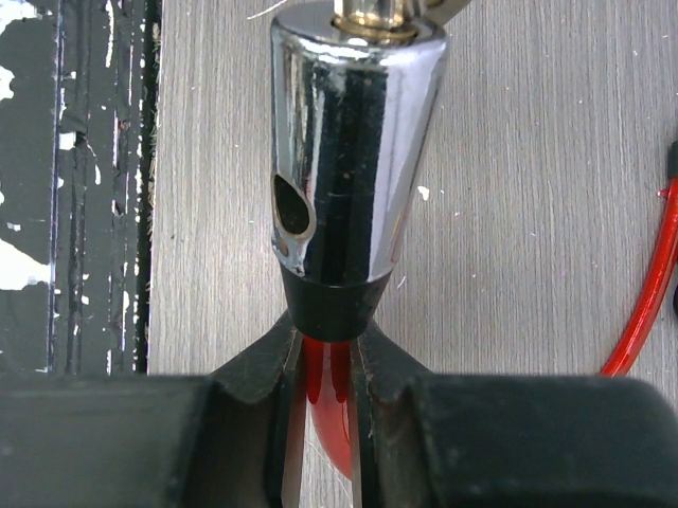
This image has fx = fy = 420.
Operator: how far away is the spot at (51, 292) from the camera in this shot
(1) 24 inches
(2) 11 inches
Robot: (2) 11 inches
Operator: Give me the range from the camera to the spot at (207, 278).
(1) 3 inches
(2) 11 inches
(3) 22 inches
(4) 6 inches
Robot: (2) 11 inches
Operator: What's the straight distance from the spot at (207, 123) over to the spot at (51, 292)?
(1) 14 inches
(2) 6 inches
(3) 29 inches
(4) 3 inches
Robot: (2) 6 inches
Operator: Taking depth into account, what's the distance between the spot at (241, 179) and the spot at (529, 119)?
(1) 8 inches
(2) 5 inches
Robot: (1) 8 inches
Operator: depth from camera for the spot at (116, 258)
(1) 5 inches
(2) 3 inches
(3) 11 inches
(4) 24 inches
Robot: (3) 11 inches
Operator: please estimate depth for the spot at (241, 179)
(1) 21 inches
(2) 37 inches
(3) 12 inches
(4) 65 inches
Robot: (3) 12 inches
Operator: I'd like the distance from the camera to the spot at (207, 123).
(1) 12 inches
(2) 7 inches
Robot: (1) 12 inches
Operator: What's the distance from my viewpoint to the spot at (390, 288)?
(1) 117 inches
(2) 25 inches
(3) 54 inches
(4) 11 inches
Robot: (4) 11 inches
